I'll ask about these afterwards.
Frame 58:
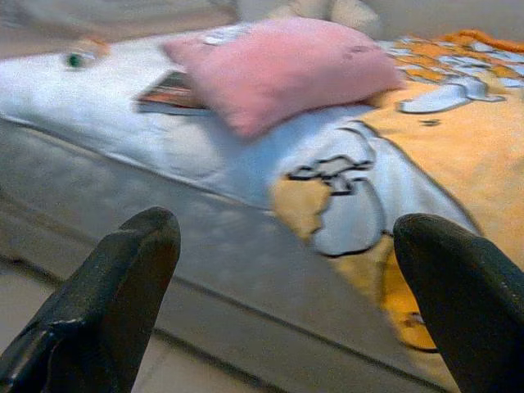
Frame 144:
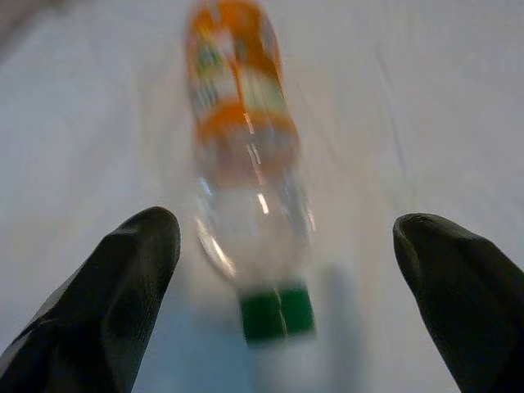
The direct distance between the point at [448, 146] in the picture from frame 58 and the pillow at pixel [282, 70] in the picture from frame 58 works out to 25 centimeters.
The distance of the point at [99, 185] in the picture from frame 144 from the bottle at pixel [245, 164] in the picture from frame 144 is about 8 centimeters.
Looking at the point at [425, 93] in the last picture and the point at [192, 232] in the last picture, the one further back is the point at [425, 93] in the last picture.
